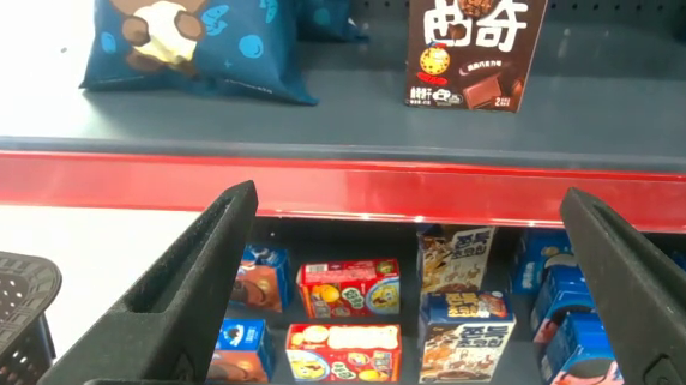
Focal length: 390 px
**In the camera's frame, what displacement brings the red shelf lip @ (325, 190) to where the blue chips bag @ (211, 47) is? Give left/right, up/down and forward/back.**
8.5 cm to the left, 10.5 cm up and 0.6 cm forward.

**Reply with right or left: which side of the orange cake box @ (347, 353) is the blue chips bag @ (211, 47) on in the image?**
Left.

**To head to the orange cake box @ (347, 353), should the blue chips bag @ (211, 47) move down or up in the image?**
Down.

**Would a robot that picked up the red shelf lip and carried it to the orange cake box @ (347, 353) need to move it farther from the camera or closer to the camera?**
Farther.

